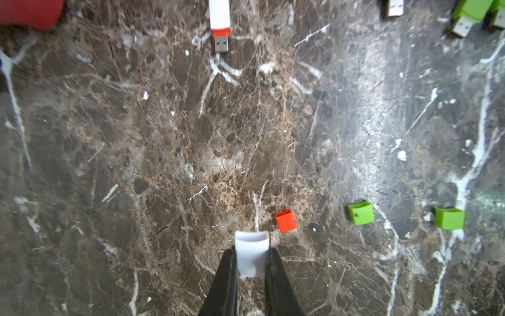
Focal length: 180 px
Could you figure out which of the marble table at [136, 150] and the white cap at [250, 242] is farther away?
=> the marble table
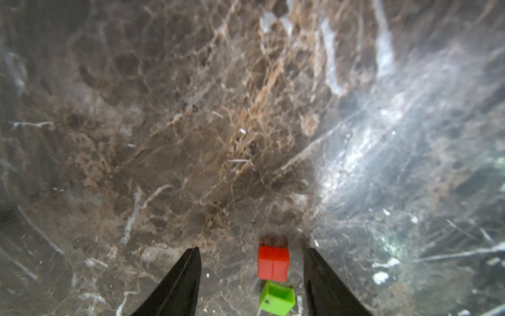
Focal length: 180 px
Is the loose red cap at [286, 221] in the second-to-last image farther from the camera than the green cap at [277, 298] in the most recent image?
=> yes
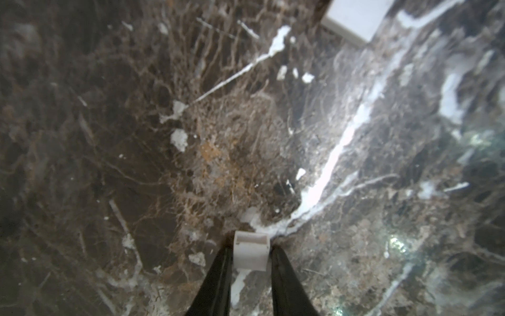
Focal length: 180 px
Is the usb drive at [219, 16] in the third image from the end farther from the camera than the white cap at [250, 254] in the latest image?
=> yes
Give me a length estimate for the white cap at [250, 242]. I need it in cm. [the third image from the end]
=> around 2.3 cm
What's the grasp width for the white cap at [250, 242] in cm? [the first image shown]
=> around 1.5 cm
